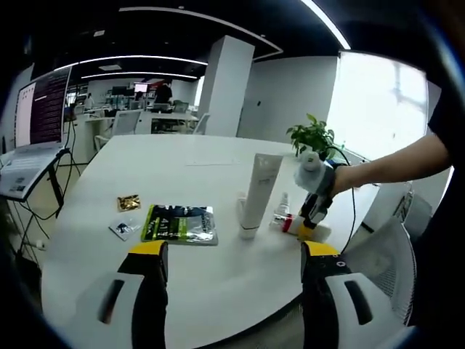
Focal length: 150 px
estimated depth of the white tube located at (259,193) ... 27 cm
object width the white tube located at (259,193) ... 4 cm
